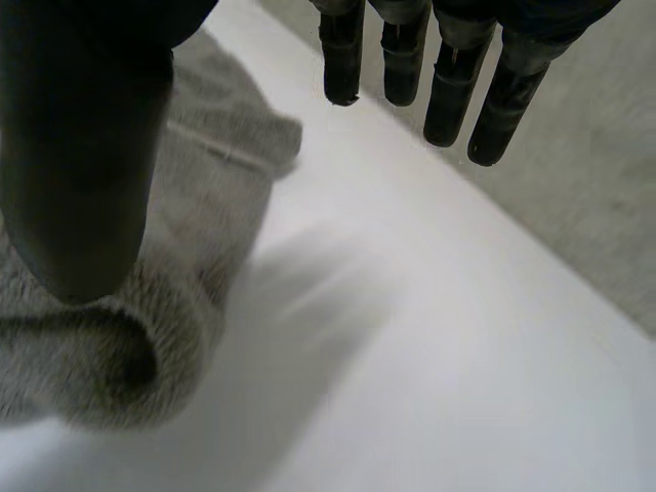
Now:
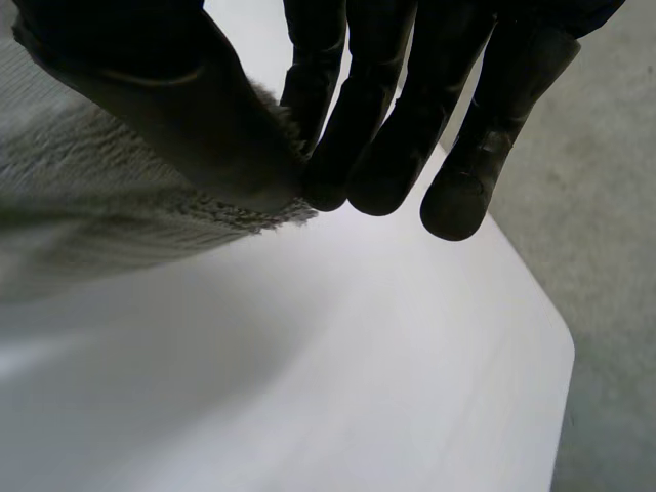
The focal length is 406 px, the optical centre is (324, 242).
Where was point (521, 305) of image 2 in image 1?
[628, 350]
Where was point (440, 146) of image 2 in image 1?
[484, 195]
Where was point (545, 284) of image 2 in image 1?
[638, 318]
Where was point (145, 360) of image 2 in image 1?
out of view
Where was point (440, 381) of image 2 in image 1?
[602, 473]
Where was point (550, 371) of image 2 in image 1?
out of view
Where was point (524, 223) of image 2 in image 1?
[596, 258]
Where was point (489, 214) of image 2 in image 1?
[554, 255]
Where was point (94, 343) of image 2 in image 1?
out of view
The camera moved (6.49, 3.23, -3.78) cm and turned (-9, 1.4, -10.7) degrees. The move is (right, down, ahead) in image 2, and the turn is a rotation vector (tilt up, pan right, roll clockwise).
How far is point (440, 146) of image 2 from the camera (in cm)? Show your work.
Same point in image 1: (484, 195)
Lens distortion: small
Without the rotation = (484, 195) rotated by (9, -1.4, 10.7) degrees = (489, 160)
Disparity in x = 489 − 440 = 49 px
Pixels from centre = 489 − 324 = 165 px
Depth = (focal length × move right − pixels from centre × move ahead) ÷ disparity = (406 × 6.49 − 165 × (-3.78)) ÷ 49 = (2634.94 − (-623.7)) ÷ 49 = 3258.64 ÷ 49 = 66.5 cm
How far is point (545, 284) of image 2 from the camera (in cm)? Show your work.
Same point in image 1: (638, 318)
Lens distortion: small
Without the rotation = (638, 318) rotated by (9, -1.4, 10.7) degrees = (602, 306)
Disparity in x = 602 − 545 = 57 px
Pixels from centre = 602 − 324 = 278 px
Depth = (focal length × move right − pixels from centre × move ahead) ÷ disparity = (406 × 6.49 − 278 × (-3.78)) ÷ 57 = (2634.94 − (-1050.84)) ÷ 57 = 3685.78 ÷ 57 = 64.7 cm
